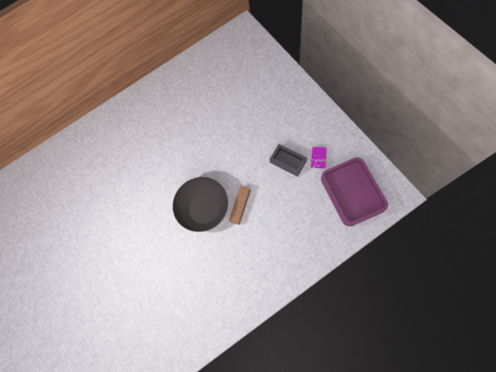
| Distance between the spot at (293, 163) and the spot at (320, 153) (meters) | 0.09 |
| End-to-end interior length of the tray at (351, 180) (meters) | 0.15 |
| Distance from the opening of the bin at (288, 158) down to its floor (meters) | 0.02 |
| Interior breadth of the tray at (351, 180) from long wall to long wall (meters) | 0.11 |
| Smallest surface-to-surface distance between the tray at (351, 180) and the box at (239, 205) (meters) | 0.21 |
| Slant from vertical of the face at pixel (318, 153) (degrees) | 90 |
